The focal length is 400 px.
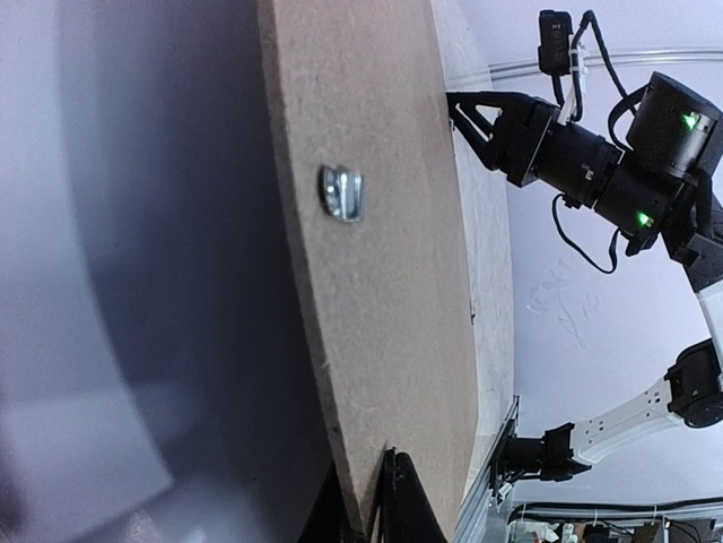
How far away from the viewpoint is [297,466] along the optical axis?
150mm

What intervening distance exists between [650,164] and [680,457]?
0.80m

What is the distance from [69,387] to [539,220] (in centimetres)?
86.5

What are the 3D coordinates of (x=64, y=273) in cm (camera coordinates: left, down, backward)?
(7.2, 0.0, -7.8)

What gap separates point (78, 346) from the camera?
0.08m

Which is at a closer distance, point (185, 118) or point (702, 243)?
point (185, 118)

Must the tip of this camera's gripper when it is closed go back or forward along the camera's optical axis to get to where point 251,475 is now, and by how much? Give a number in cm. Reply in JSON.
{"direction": "forward", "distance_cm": 3.2}

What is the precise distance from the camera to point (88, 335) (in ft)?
0.27

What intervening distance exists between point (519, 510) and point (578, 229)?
2.153ft

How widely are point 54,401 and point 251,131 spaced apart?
0.11 metres

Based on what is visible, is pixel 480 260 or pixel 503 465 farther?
pixel 503 465

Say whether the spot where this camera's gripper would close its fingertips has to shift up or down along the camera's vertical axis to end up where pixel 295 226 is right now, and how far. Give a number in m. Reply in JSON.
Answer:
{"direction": "up", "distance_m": 0.058}

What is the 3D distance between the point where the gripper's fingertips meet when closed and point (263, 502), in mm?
63

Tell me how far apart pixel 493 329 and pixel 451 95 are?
347 millimetres

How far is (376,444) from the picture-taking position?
0.09m

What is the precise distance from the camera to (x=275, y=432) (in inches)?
5.51

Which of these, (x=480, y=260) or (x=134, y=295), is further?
(x=480, y=260)

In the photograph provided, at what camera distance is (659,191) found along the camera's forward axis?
0.23 m

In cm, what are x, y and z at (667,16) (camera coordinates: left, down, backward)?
(-60.1, -50.4, -50.8)

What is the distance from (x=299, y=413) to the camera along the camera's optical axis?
155 mm

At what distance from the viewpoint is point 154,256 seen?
0.333ft

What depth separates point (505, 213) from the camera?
0.72m

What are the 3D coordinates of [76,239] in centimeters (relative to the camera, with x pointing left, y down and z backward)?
(7.0, -0.8, -8.1)

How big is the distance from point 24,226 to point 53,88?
0.118 ft

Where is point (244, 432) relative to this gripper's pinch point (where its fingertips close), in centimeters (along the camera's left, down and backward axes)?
(4.2, 0.5, -3.2)

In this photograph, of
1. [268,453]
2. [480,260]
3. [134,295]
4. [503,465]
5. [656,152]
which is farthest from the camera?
[503,465]

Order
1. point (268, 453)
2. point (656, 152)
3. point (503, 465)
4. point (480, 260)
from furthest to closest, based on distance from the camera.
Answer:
point (503, 465) > point (480, 260) > point (656, 152) > point (268, 453)
